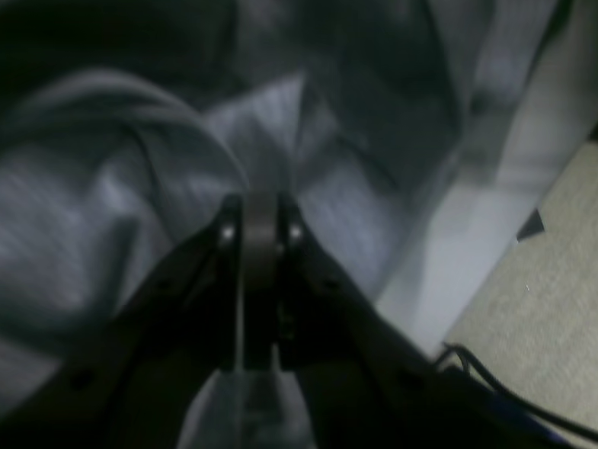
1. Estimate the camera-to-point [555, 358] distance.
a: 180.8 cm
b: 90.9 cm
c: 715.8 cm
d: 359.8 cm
b
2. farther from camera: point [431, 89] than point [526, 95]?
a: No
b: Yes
a
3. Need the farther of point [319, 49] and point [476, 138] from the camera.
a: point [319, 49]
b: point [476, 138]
b
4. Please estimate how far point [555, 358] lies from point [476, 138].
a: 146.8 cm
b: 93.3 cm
b
